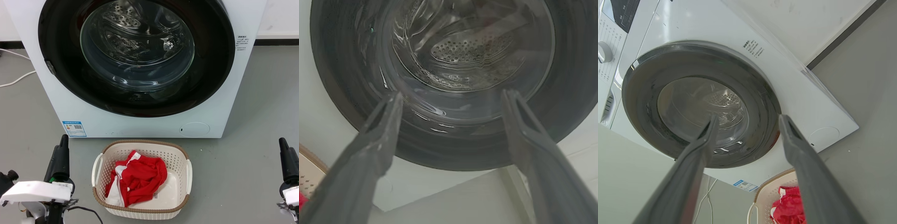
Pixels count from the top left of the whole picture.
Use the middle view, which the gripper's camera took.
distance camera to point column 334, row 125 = 22.0 in
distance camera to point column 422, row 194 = 27.5 in
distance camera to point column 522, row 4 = 15.7 in
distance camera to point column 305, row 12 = 16.0 in
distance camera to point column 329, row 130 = 22.4 in
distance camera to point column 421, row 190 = 27.1 in
